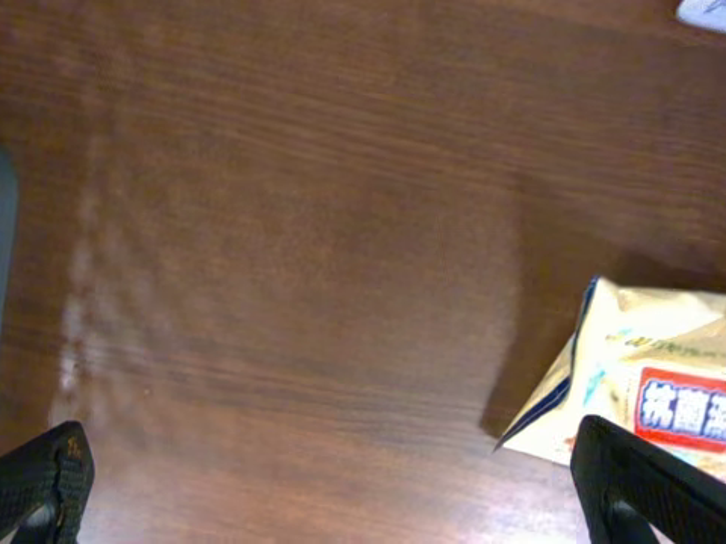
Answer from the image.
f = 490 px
* **real distance the point at [669, 221] to the point at [363, 301]:** 19.1 cm
* **real distance the point at [341, 247] to the point at [2, 309]:** 23.2 cm
* **real distance the point at [102, 71] to the point at [280, 277]:** 16.9 cm
